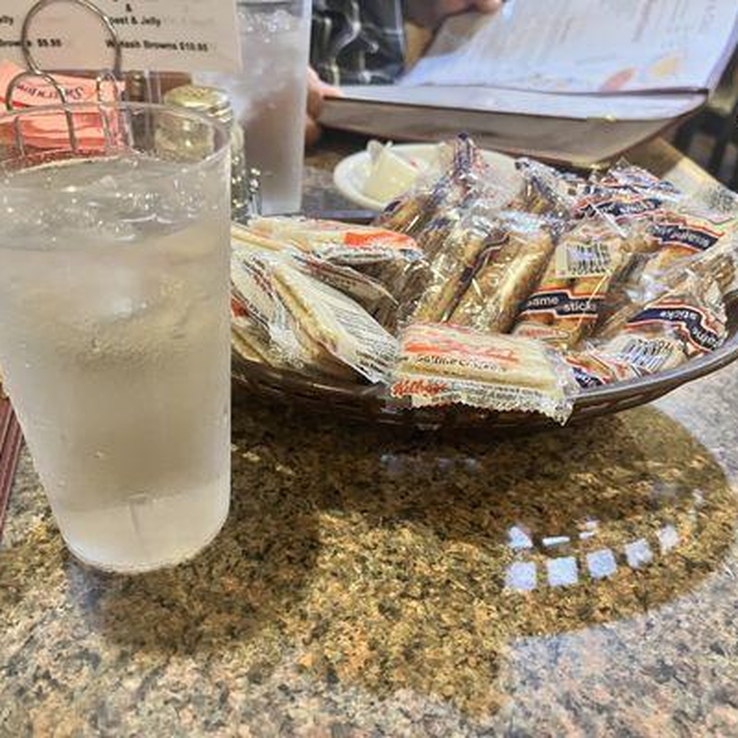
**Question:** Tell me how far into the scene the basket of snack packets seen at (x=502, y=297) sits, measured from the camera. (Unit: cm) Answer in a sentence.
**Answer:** The camera sees the basket of snack packets seen at (x=502, y=297) at a depth of 51.5 cm.

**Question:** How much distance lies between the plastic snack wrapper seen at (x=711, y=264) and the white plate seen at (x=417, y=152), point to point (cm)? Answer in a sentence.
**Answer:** The vector from the plastic snack wrapper seen at (x=711, y=264) to the white plate seen at (x=417, y=152) has a length of 30.3 cm.

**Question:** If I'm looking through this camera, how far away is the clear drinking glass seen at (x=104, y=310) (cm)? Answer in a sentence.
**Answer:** The scene depth at the clear drinking glass seen at (x=104, y=310) is 39.7 cm.

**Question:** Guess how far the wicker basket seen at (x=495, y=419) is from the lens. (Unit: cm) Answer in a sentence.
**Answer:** The estimated depth of the wicker basket seen at (x=495, y=419) from the camera is 46.6 cm.

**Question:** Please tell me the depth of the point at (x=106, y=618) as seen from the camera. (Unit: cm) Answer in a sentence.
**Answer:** From the lens, the point at (x=106, y=618) is about 42.8 cm away.

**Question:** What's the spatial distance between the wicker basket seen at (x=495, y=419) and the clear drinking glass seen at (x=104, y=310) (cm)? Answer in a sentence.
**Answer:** Measured in 3D, the distance from the wicker basket seen at (x=495, y=419) to the clear drinking glass seen at (x=104, y=310) is 15.0 cm.

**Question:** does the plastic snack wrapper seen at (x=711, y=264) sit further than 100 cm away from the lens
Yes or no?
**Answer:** no

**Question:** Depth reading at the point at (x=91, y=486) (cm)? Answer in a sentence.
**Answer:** Measured from the camera, the point at (x=91, y=486) is 42.3 cm away.

